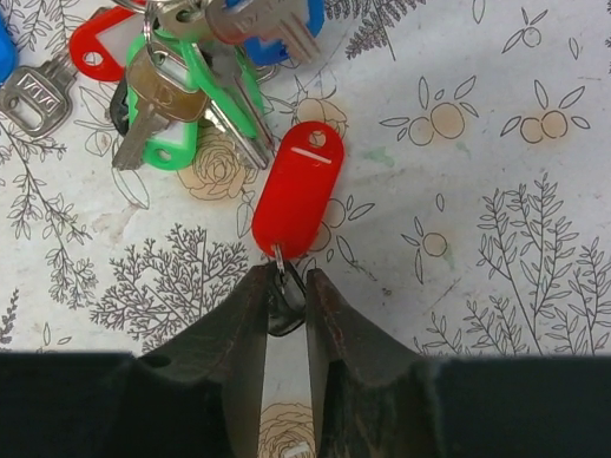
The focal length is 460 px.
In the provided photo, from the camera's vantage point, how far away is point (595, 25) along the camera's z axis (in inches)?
6.33

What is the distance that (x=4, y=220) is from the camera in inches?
6.24

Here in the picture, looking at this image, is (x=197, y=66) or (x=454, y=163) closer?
(x=197, y=66)

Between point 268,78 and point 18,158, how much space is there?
9.3cm

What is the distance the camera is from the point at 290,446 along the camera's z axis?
0.158 meters

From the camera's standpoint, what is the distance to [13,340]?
158 millimetres

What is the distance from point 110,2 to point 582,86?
16.8 centimetres

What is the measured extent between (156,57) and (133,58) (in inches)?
0.55

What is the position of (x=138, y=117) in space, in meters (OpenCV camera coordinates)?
(-0.053, -0.035, 0.143)

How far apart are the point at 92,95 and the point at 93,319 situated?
0.079 metres

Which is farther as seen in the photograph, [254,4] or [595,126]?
[595,126]

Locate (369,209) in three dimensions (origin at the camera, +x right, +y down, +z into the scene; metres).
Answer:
(0.022, -0.007, 0.159)

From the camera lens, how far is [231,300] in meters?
0.112

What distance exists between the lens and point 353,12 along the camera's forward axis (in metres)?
0.161

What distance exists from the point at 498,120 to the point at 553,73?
0.025 m

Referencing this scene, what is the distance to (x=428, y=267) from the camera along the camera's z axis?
0.159 metres

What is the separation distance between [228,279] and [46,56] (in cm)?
10.3

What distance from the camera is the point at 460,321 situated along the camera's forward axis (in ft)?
0.521

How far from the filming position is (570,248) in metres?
0.159

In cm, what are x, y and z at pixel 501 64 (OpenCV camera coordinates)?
(6.8, -5.7, 16.0)
